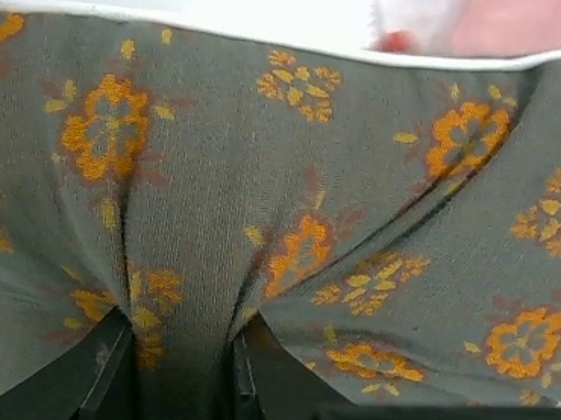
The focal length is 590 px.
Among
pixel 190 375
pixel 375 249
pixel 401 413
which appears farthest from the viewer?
pixel 375 249

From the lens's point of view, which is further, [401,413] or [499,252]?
[499,252]

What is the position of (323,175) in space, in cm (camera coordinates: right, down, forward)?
(0.9, -0.9, 14.9)

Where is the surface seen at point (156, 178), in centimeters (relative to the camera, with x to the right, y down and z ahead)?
(-2.7, -0.7, 12.7)

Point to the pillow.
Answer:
(222, 146)

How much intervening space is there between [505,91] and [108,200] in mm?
116

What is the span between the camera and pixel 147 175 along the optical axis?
0.416ft

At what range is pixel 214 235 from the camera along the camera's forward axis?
0.127 m

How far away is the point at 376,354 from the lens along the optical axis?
169 millimetres

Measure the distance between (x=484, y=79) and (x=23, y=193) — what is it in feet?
0.418

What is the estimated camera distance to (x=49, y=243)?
13.6 cm

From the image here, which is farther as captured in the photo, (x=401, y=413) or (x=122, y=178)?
(x=122, y=178)

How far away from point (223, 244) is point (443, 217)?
70 mm

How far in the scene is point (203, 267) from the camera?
0.125 meters

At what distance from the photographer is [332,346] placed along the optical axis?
163mm

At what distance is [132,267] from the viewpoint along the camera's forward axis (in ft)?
0.401

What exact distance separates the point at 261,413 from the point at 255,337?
36 millimetres

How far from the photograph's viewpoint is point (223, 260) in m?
0.127
